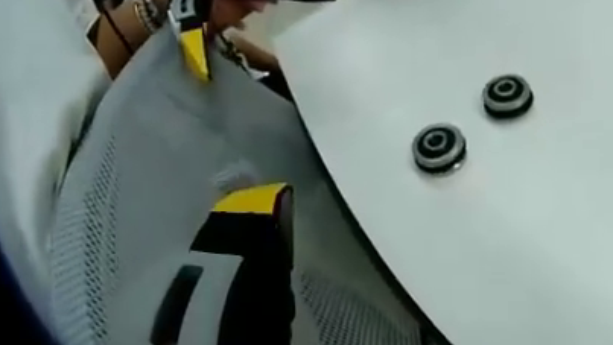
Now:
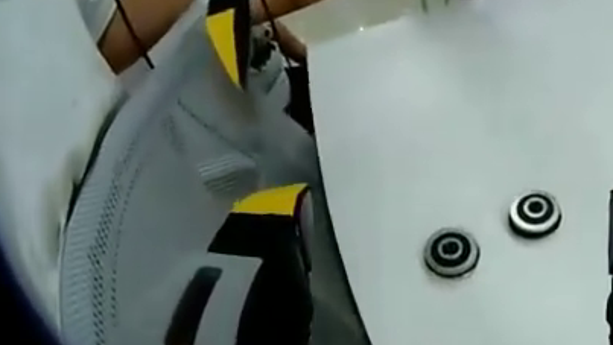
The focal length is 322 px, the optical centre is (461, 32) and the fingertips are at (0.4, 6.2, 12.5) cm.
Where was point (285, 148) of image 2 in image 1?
[263, 117]
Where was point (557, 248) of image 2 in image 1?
[535, 127]
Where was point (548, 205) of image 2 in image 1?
[517, 84]
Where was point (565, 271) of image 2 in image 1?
[548, 151]
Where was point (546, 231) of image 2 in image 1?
[521, 108]
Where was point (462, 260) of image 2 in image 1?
[449, 149]
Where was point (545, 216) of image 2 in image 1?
[516, 93]
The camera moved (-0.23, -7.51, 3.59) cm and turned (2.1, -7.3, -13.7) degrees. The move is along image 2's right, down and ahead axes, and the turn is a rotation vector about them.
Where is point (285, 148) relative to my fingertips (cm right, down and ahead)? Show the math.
Same point in image 1: (263, 117)
Lens distortion: too large to triangulate
Depth by eye ≈ 29.6 cm
Right of the camera ≈ -19.2 cm
Down from the camera ≈ 12.5 cm
Offset = (right, down, depth) − fingertips = (-19.2, 12.5, 29.6) − (0.4, 6.2, 12.5) = (-19.6, 6.3, 17.1) cm
If I closed now, would that point be between the fingertips? no
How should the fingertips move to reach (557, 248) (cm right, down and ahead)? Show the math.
Same point in image 1: (535, 127)
Lens distortion: too large to triangulate
Depth by eye ≈ 21.0 cm
Right of the camera ≈ 7.7 cm
Down from the camera ≈ 17.5 cm
Offset = (right, down, depth) − fingertips = (7.7, 17.5, 21.0) − (0.4, 6.2, 12.5) = (7.3, 11.3, 8.5) cm
If I closed now, would that point be between the fingertips? no
